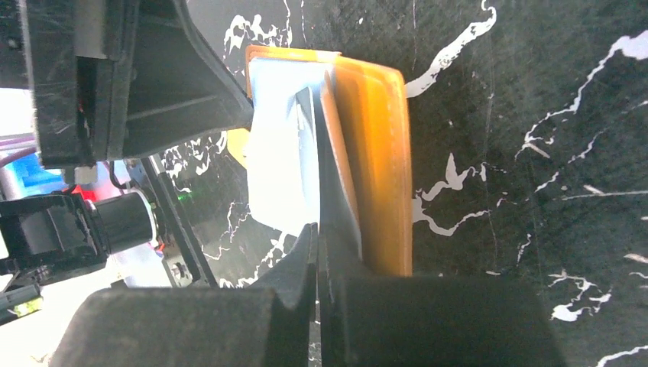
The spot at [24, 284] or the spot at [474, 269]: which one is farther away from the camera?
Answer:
The spot at [24, 284].
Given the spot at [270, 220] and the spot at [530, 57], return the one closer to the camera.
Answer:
The spot at [530, 57].
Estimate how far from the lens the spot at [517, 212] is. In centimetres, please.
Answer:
~11.0 cm.
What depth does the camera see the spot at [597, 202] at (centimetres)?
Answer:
~9.4 cm.
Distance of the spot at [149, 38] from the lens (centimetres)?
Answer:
~12.0 cm.
